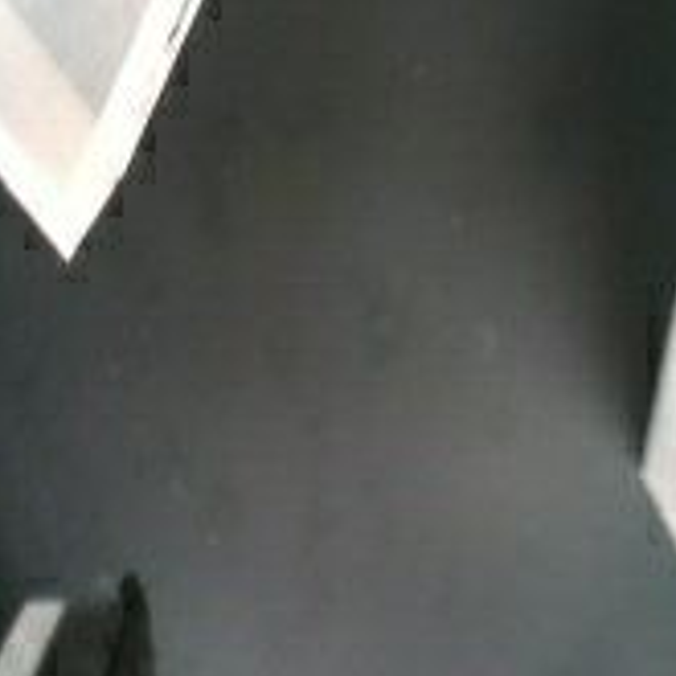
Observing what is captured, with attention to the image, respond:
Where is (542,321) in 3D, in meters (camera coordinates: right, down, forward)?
(0.061, -0.003, 0.190)

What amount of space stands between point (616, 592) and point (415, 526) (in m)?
0.07

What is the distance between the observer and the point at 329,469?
0.647ft

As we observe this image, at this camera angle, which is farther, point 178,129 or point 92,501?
point 92,501

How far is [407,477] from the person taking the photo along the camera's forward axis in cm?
19.9

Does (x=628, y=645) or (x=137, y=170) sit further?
(x=628, y=645)

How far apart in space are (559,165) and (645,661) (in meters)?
0.11

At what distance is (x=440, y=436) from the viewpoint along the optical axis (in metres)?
0.20

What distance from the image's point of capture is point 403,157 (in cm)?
17.8

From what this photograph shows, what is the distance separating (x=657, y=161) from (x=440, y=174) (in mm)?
64

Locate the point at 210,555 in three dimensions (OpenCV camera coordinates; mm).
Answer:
(-38, 37, 202)

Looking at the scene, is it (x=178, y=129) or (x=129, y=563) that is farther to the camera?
(x=129, y=563)

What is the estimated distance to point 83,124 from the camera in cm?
17.1

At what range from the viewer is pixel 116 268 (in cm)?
18.2

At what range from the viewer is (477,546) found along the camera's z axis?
20.5 centimetres

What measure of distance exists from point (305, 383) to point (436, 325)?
0.130 feet

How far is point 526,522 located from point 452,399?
0.117 ft

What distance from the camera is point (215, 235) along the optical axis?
18.1 cm

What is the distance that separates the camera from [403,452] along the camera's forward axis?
0.20 m

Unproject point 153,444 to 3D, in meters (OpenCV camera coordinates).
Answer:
(-0.053, 0.017, 0.194)

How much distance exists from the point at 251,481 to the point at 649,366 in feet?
0.41
